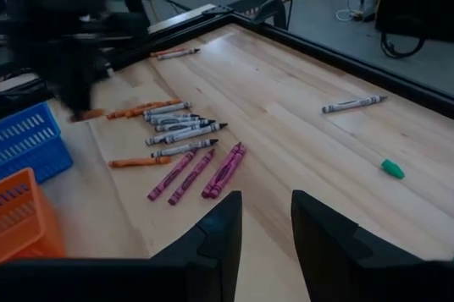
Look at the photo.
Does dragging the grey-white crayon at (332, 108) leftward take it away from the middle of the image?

no

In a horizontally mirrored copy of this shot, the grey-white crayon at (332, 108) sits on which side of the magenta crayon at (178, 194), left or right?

left

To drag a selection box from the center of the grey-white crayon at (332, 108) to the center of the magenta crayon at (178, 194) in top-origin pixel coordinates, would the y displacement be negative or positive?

positive

